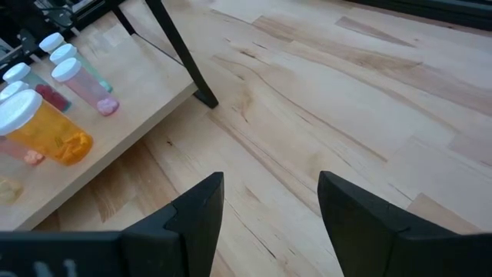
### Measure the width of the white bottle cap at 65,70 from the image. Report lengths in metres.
0.026 metres.

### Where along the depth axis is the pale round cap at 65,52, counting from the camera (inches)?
10.1 inches.

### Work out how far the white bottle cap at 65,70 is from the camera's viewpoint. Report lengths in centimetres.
23.5 centimetres.

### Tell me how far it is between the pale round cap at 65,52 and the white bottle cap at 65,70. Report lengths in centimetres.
3.7 centimetres.

